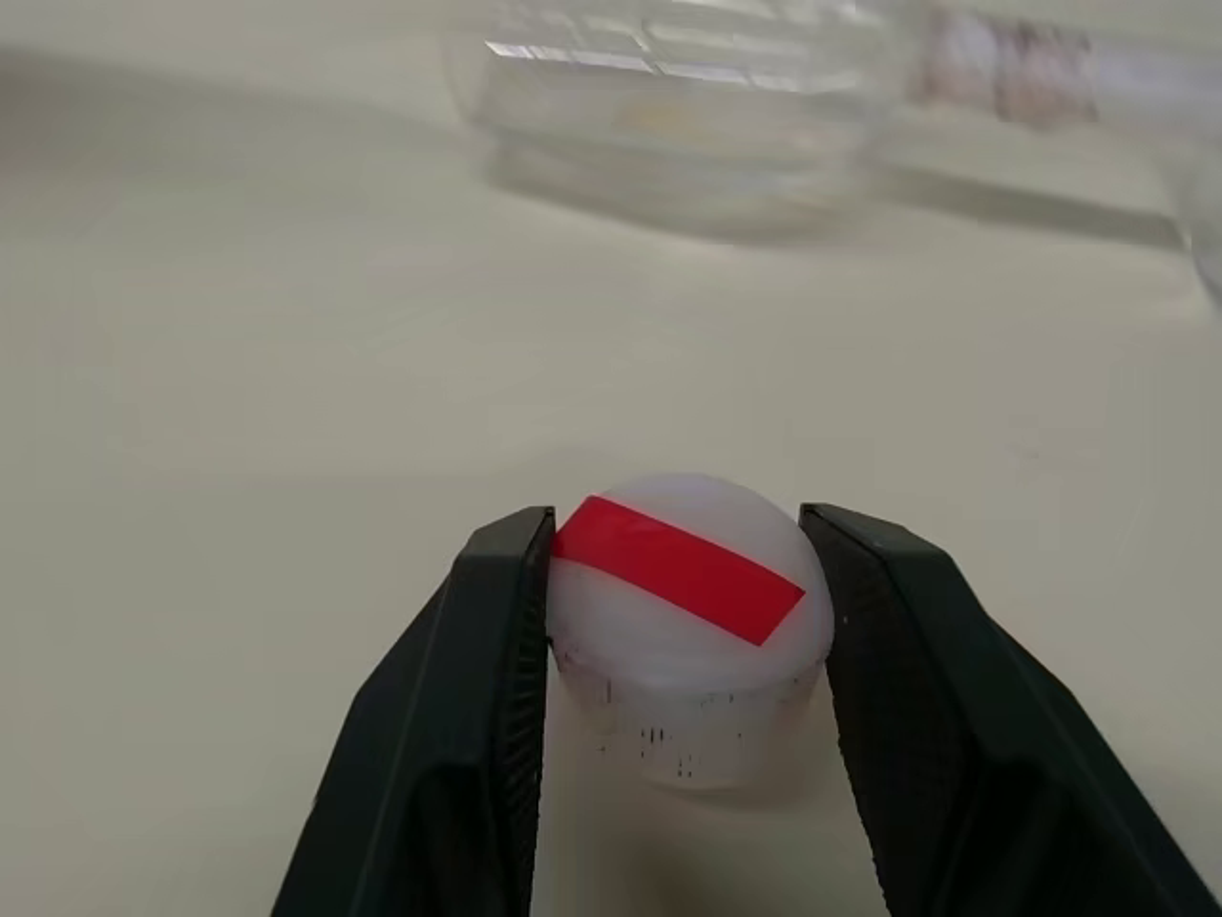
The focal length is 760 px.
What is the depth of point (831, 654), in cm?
8.8
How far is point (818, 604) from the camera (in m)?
0.084
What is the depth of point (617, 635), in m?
0.080
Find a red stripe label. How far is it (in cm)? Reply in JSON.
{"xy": [669, 562], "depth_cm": 8.2}
